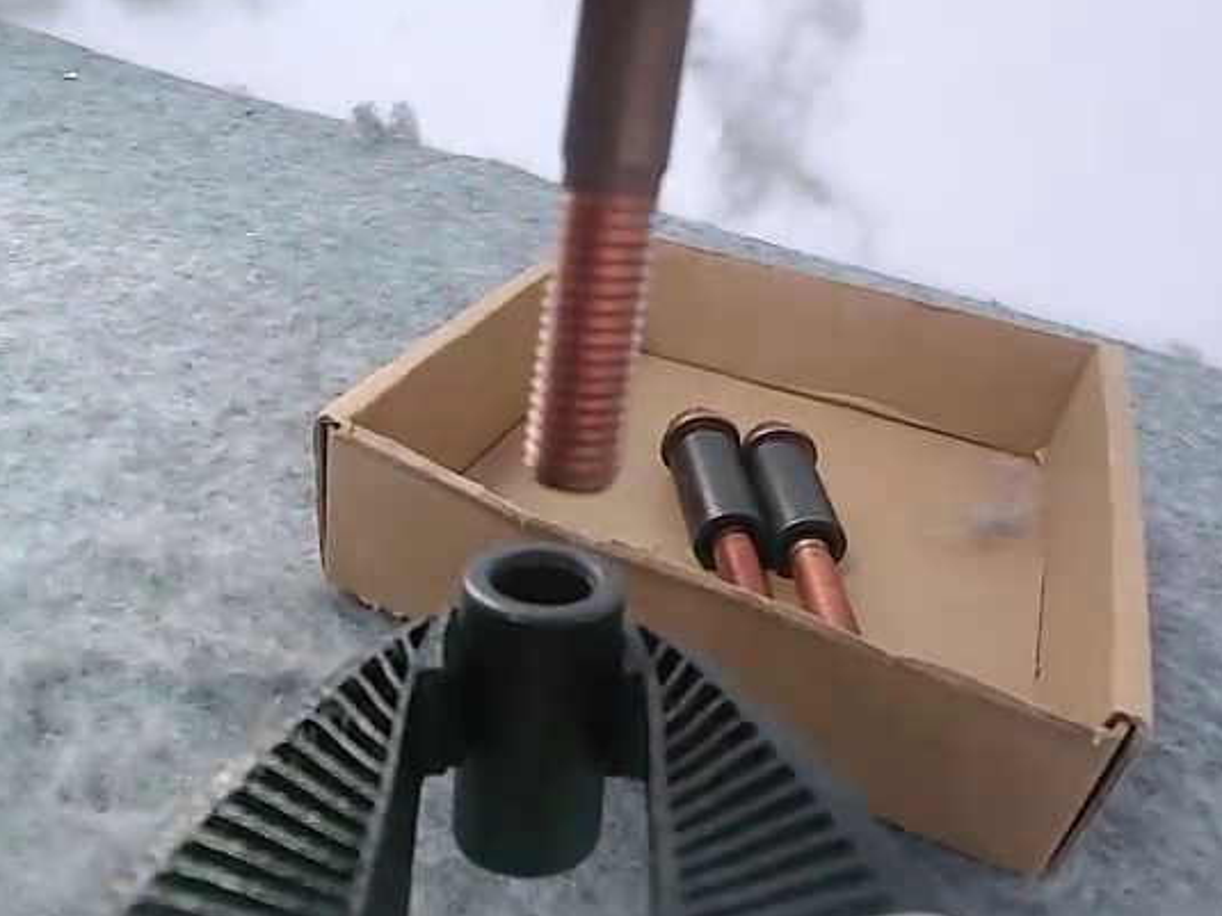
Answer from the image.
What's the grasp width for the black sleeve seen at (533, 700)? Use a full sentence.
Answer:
The width of the black sleeve seen at (533, 700) is 2.1 centimeters.
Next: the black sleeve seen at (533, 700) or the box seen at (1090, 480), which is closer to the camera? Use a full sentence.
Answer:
Measured from the camera, the closer of the black sleeve seen at (533, 700) and the box seen at (1090, 480) is the black sleeve.
